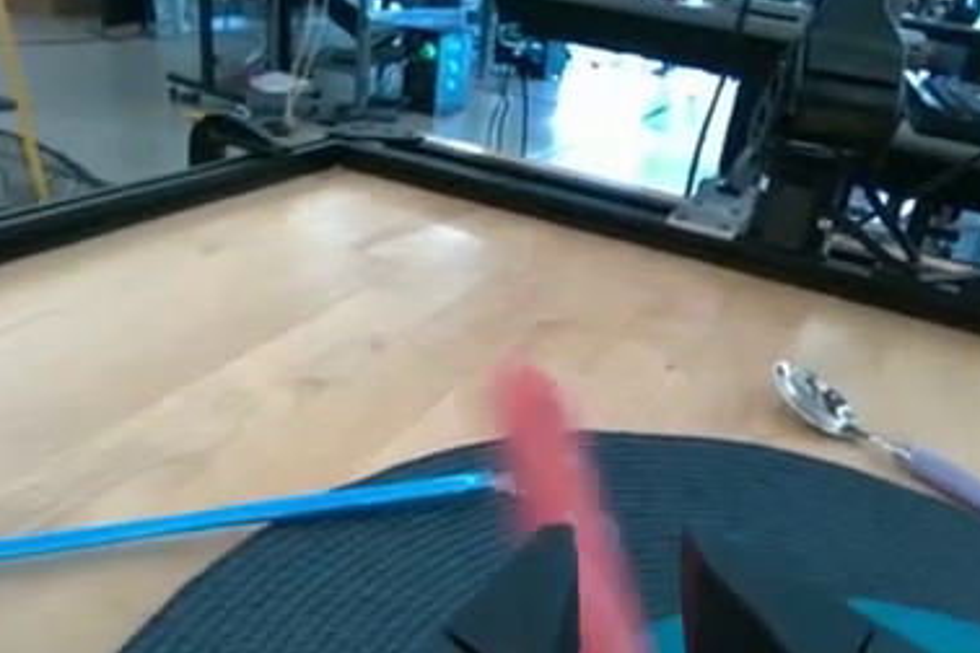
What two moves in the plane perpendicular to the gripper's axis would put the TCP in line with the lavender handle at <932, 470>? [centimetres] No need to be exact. right: 16 cm; down: 10 cm
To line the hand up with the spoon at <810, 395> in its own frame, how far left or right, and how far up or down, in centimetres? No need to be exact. right: 12 cm; down: 8 cm
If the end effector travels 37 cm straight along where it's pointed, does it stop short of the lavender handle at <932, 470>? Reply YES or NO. NO
